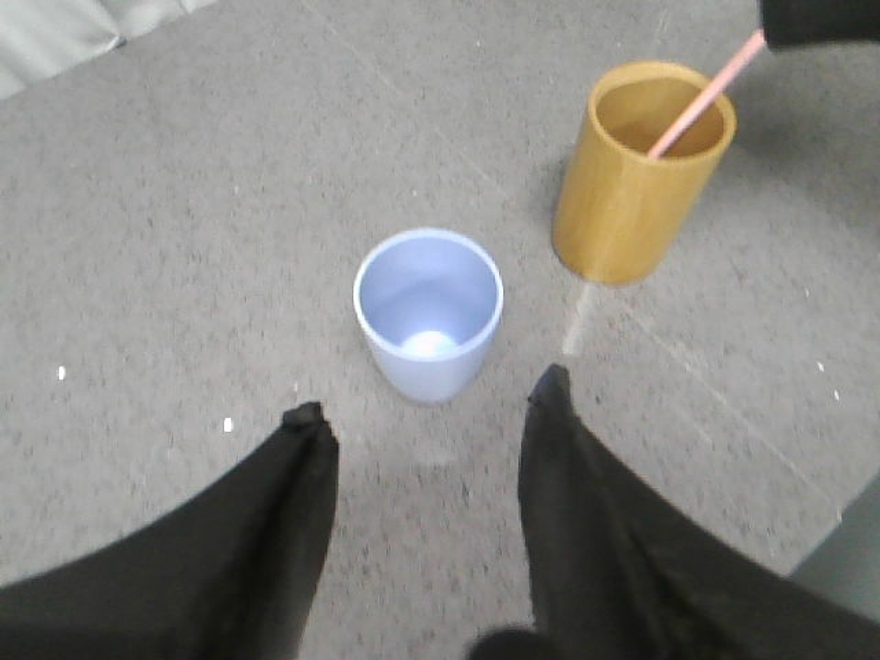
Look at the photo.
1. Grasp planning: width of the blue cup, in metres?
0.074
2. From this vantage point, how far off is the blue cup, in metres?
0.413
